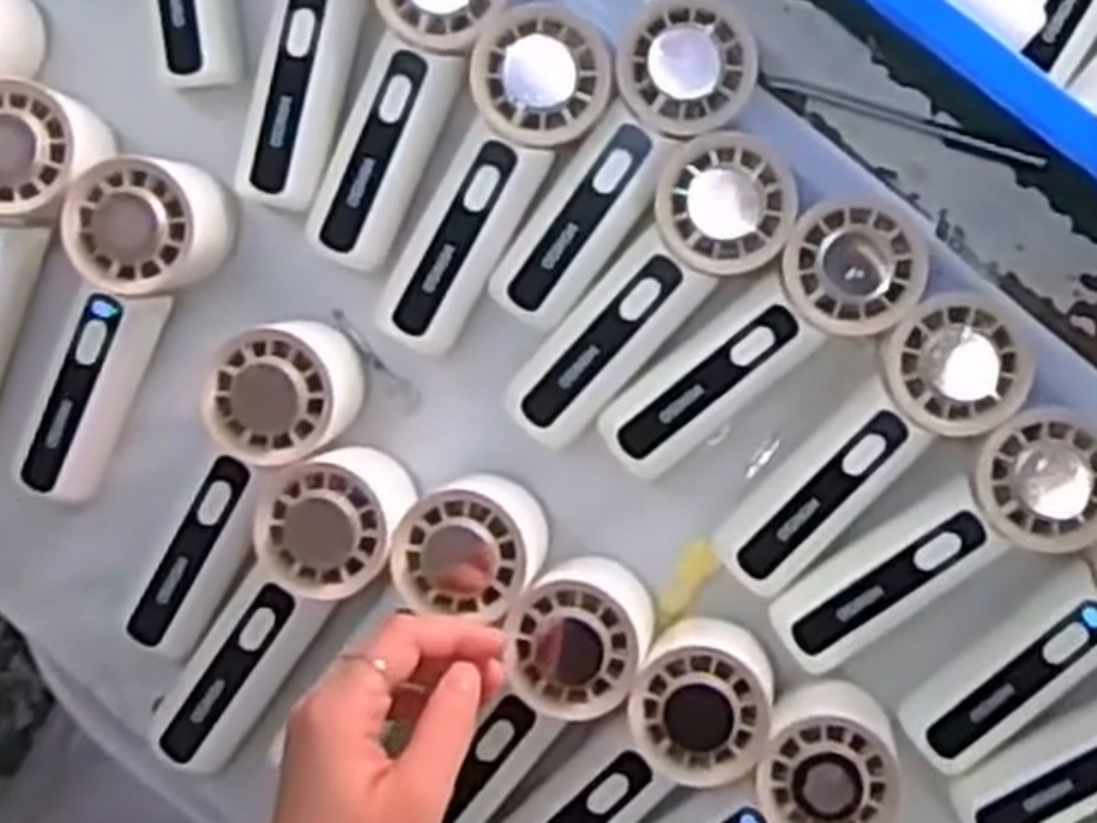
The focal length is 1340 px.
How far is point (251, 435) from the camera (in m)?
0.552
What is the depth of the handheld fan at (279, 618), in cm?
57.2
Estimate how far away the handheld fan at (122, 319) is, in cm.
57.8
